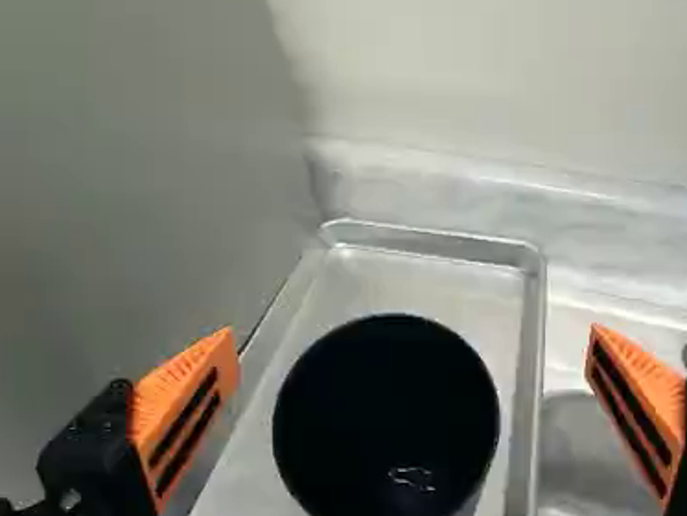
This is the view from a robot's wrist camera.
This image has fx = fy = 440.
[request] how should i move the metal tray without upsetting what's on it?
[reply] keep it level and lift it slowly with support on both sides.
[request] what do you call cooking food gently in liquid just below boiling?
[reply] simmering
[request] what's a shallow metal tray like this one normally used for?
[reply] it's normally used for baking food or holding and carrying things.
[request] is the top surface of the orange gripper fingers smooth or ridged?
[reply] ridged
[request] What's the z-distance of point (x=2, y=87) from the camera in m?
[reply] 0.184m
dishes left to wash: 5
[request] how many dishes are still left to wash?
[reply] 5 dishes
[request] Which of the tray located at (x=468, y=292) or point (x=72, y=375) is the shorter distance from the camera?
[reply] point (x=72, y=375)
